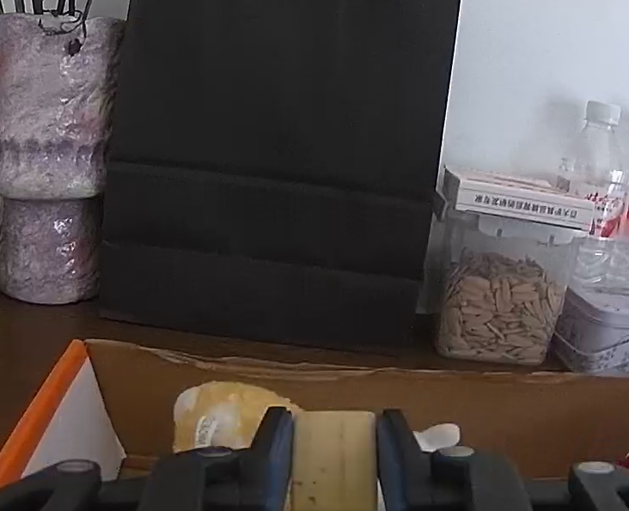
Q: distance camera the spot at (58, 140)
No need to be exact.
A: 47 centimeters
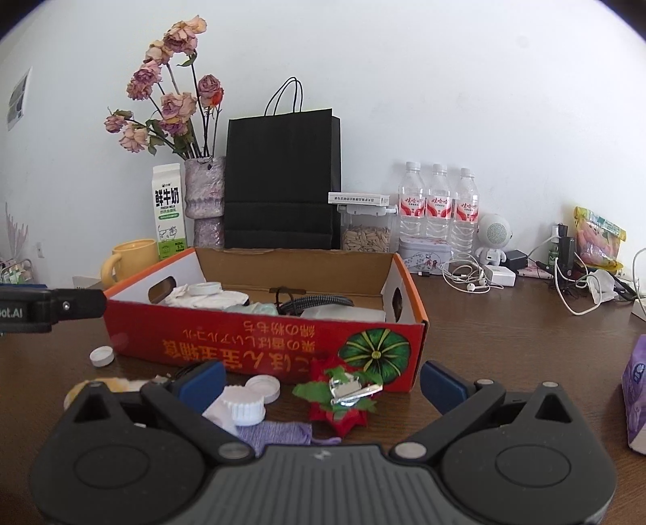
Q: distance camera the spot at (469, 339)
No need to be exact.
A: 34 centimeters
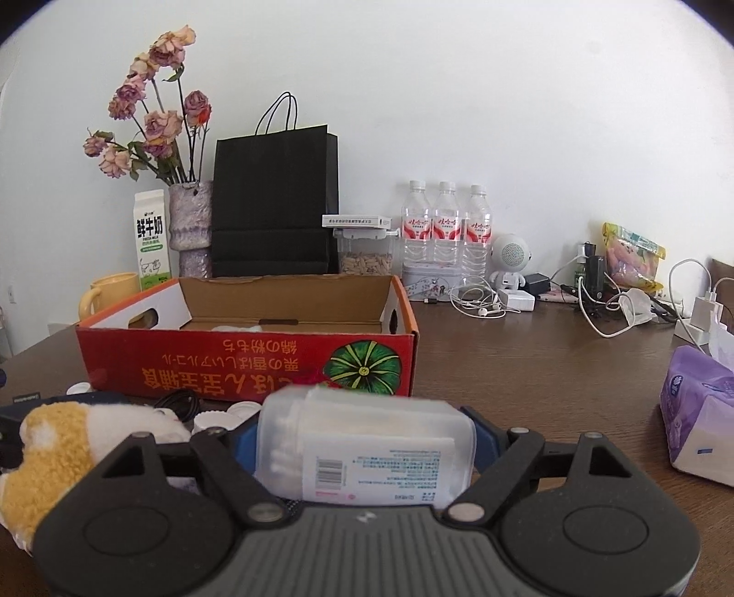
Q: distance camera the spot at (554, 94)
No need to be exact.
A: 55 centimeters
